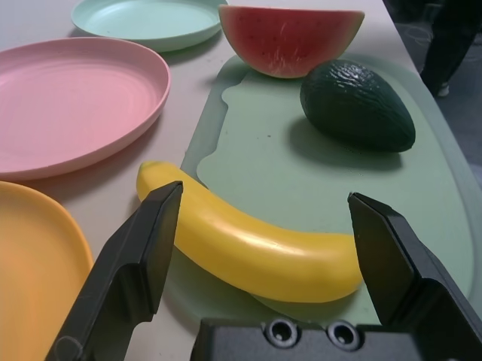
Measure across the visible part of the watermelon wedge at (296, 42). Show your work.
Actual size ≈ 12.1 cm
Edges: (228, 40), (348, 45)
Size in the image = √((348 - 228)² + (45 - 40)²) = 120 px
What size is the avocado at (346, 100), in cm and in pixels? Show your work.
Actual size ≈ 9.0 cm
Edges: (302, 83), (413, 127)
Size in the image = √((413 - 302)² + (127 - 83)²) = 119 px
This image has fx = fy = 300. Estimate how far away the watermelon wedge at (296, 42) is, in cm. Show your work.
Depth = focal length × actual size / size in the image = 300 × 12.1 / 120 = 30.2 cm
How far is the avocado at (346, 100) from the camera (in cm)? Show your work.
Depth = focal length × actual size / size in the image = 300 × 9.0 / 119 = 22.7 cm
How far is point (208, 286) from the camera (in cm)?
16.8
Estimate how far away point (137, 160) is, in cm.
23.7
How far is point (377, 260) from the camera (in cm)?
9.9
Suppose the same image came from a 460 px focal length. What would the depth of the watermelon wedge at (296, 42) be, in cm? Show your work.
Depth = focal length × actual size / size in the image = 460 × 12.1 / 120 = 46.4 cm
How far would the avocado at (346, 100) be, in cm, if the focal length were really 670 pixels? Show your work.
Depth = focal length × actual size / size in the image = 670 × 9.0 / 119 = 50.7 cm
